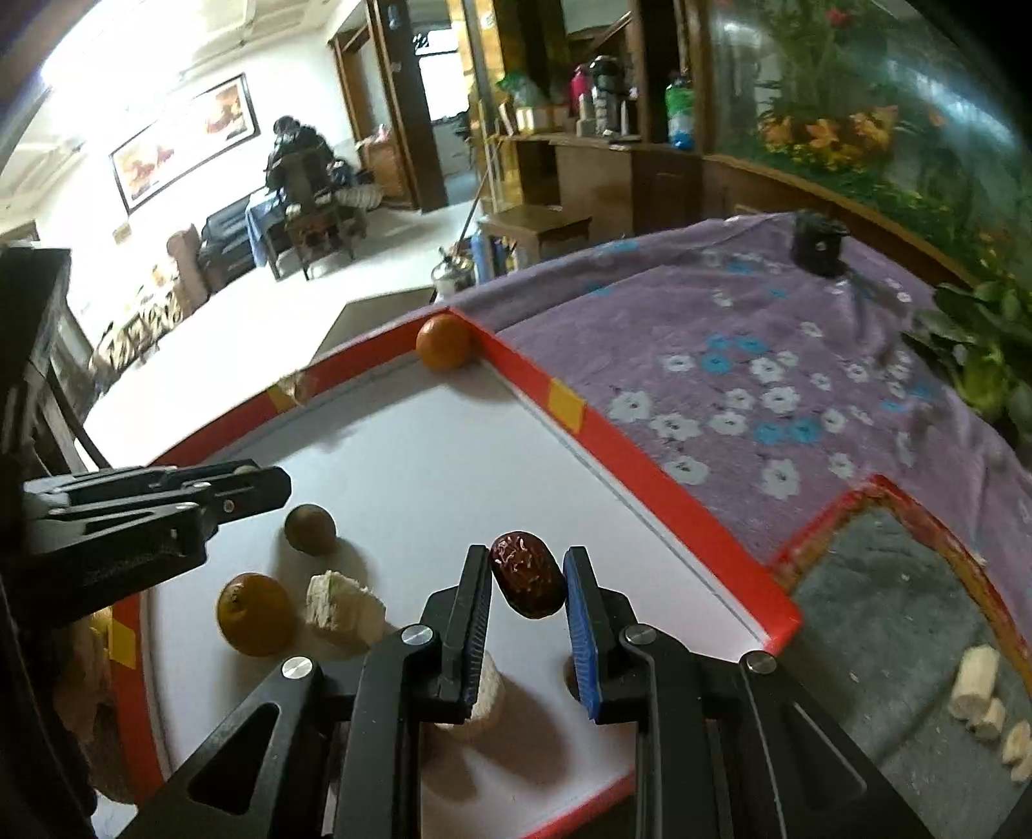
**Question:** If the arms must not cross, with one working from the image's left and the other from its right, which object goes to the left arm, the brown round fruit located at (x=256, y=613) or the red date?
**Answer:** the brown round fruit

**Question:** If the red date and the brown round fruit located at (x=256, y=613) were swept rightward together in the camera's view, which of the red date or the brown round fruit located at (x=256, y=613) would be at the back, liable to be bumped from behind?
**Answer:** the brown round fruit

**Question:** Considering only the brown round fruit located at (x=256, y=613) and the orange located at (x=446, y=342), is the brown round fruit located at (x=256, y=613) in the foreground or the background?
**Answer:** the foreground

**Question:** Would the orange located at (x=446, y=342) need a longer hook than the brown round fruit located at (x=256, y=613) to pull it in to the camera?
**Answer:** yes

